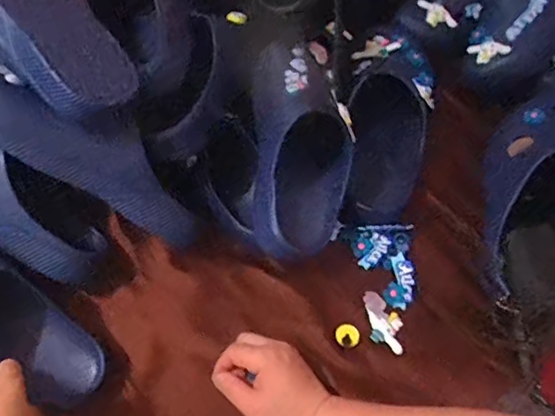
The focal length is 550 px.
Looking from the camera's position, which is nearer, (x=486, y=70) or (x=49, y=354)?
(x=49, y=354)

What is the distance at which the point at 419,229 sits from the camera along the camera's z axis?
2.213 feet

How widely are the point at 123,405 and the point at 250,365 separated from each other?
5.83 inches

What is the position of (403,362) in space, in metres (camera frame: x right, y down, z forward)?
(0.134, 0.165, 0.591)

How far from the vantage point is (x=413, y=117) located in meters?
0.682

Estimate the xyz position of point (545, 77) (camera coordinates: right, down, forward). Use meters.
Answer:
(0.372, -0.181, 0.775)

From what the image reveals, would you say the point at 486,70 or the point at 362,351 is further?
the point at 486,70

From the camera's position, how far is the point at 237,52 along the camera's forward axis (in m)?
0.683

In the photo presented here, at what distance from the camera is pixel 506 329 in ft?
1.935

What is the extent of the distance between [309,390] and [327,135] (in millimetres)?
279

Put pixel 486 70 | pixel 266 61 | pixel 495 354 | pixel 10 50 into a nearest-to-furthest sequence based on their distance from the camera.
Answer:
1. pixel 10 50
2. pixel 495 354
3. pixel 266 61
4. pixel 486 70

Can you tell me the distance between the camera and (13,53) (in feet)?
1.705

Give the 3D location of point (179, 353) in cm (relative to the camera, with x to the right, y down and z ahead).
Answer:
(-10.6, 15.7, 59.4)

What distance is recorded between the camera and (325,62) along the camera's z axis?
2.169ft

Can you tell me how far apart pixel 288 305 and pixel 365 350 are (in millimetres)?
98

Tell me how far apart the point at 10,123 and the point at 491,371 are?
0.544m

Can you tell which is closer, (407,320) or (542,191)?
(407,320)

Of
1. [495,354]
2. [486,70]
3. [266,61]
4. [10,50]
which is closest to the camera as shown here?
[10,50]

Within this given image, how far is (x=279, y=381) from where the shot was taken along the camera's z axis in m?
0.514

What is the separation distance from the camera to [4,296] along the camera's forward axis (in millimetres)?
567

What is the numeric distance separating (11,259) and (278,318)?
0.295m

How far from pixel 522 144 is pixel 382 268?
0.232 m

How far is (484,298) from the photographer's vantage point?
0.620 m
